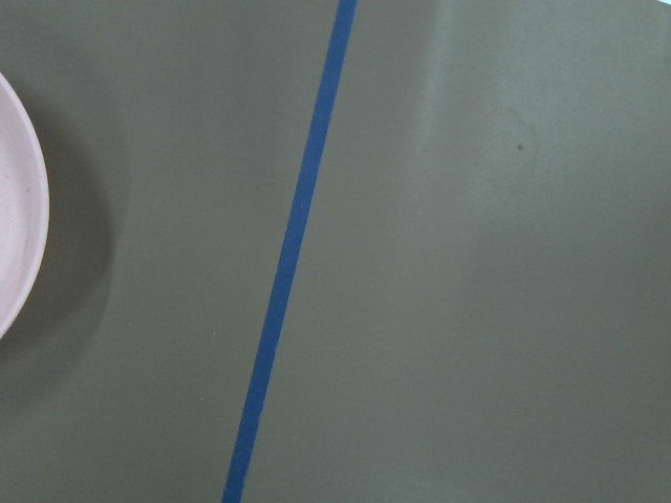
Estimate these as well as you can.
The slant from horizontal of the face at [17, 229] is 16°.
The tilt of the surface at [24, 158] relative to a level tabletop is 47°.
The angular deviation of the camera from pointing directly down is 9°.
